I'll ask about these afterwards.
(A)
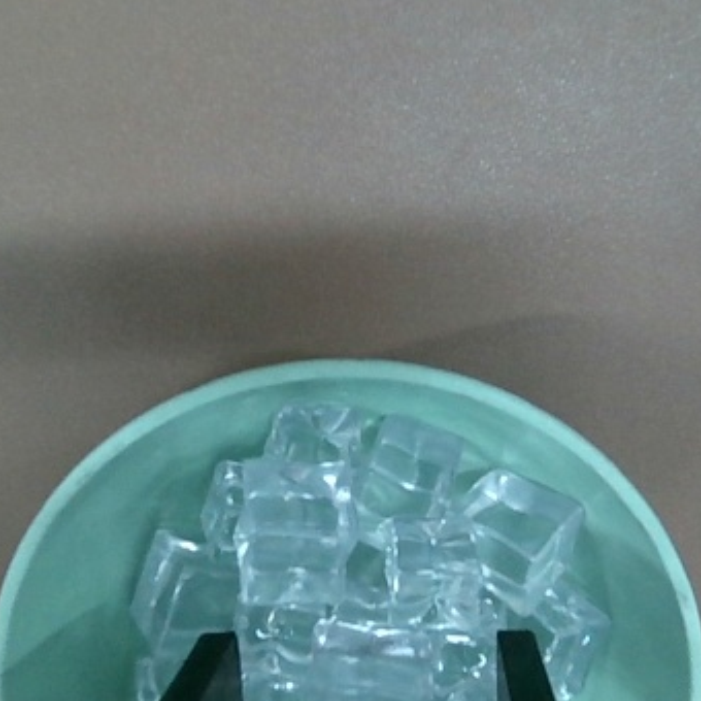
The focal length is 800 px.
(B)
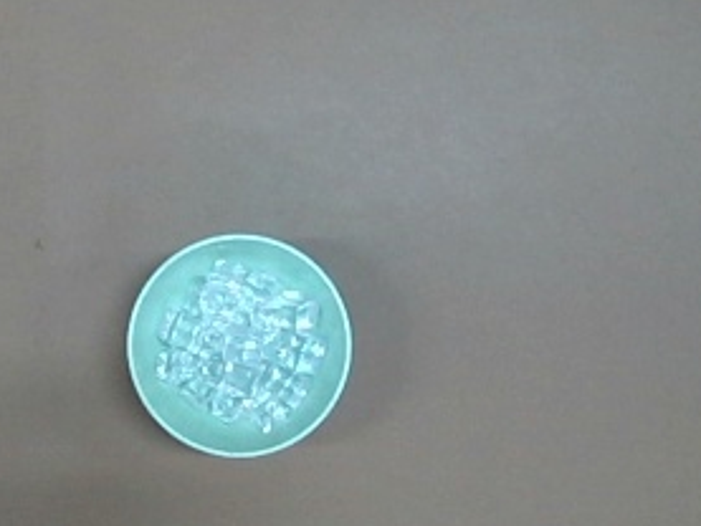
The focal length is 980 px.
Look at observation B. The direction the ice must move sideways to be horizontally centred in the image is right.
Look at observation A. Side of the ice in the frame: right.
